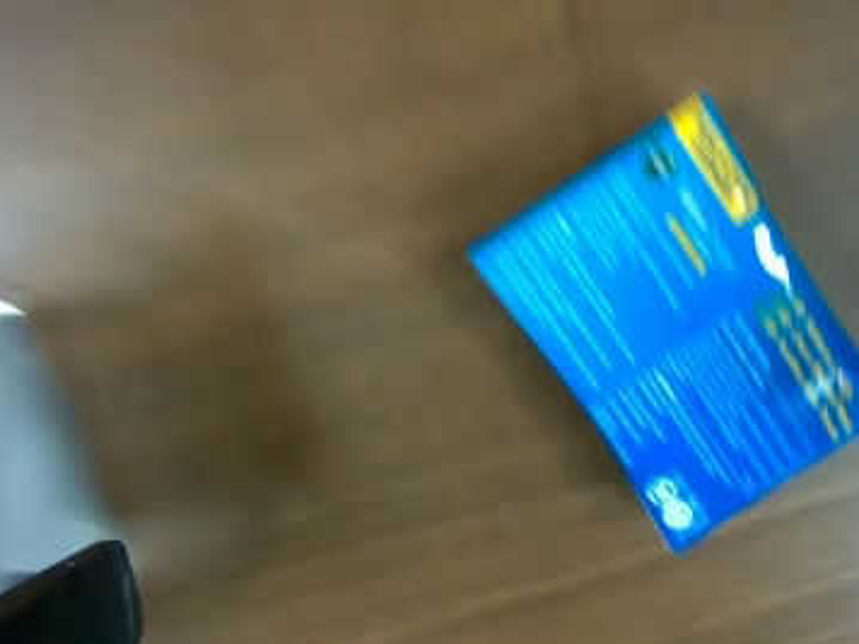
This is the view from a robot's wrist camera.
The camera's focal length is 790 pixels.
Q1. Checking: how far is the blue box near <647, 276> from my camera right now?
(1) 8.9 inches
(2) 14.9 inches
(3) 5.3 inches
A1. 1

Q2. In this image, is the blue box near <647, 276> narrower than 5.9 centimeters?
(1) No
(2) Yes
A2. 1

